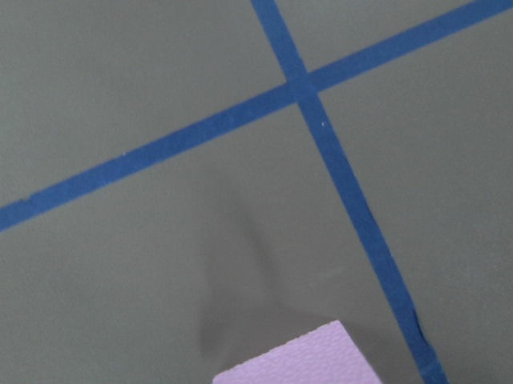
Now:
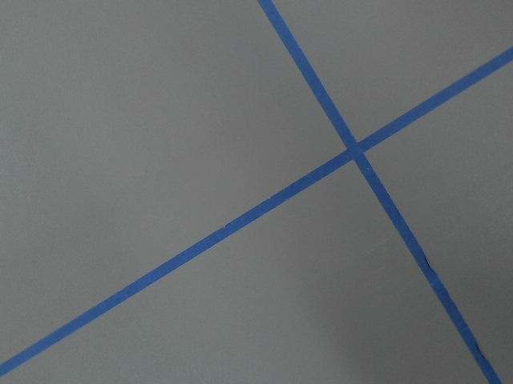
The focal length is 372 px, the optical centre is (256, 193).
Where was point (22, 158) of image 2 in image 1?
out of view
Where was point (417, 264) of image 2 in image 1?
[401, 333]
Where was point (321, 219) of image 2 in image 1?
[229, 221]
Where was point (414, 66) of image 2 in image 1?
out of view
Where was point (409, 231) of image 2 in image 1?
[391, 266]
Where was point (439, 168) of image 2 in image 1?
[458, 154]
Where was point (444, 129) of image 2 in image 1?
[471, 83]
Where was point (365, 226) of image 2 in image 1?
[310, 245]
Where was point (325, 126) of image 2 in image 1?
[255, 50]
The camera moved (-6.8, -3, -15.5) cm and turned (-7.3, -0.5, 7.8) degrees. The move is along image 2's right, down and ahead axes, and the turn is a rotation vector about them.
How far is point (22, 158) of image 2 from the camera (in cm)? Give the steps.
Same point in image 1: out of view, so can't triangulate
Depth ≈ 33.0 cm
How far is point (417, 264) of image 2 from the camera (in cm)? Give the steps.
Same point in image 1: (401, 333)
Lens distortion: small
With the camera's turn undone = (401, 333) rotated by (7.3, 0.5, -7.8) degrees = (414, 261)
Parallax in x = 414 - 417 = -3 px, too small to triangulate
Depth ≈ 32.9 cm
